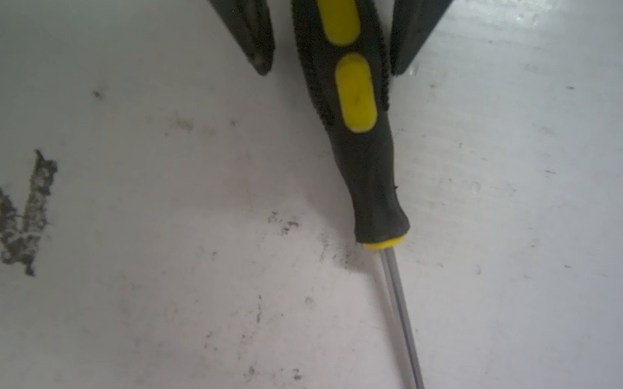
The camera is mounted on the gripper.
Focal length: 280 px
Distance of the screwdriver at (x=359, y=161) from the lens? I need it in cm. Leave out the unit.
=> 8.4
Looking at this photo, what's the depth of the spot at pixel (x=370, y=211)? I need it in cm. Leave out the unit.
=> 8.6
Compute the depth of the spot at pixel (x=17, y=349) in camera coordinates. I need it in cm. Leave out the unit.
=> 12.0
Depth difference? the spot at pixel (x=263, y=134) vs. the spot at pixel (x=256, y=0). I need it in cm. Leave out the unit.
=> 2.1
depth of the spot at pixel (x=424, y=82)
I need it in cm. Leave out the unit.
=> 9.8
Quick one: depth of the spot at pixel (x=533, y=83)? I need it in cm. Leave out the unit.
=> 9.3
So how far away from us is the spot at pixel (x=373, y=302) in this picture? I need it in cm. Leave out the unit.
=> 9.9
